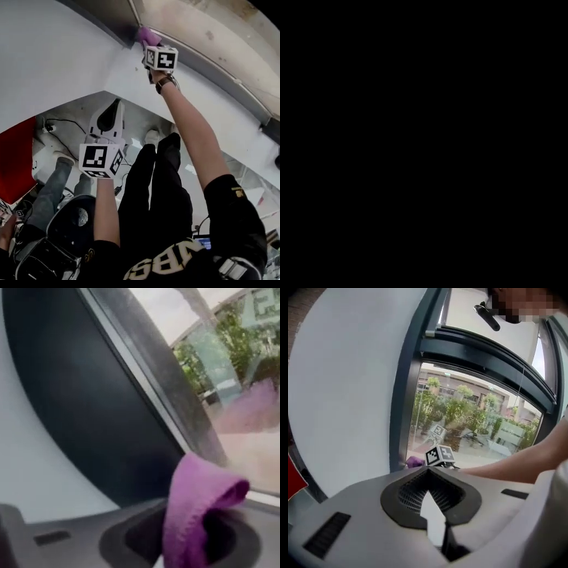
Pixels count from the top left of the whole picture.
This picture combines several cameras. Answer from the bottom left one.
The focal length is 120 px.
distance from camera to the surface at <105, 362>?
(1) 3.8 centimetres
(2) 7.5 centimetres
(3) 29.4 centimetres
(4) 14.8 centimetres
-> (4)
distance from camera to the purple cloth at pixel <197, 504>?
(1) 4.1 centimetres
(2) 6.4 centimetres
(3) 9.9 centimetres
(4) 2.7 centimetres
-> (2)
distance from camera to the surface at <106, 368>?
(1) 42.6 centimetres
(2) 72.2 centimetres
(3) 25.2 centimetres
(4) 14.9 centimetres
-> (4)
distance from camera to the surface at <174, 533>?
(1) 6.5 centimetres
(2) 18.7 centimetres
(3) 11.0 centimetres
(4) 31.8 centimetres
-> (1)
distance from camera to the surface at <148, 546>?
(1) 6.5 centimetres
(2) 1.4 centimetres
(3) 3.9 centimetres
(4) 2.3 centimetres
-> (1)
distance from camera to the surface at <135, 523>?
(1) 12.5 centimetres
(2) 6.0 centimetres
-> (2)
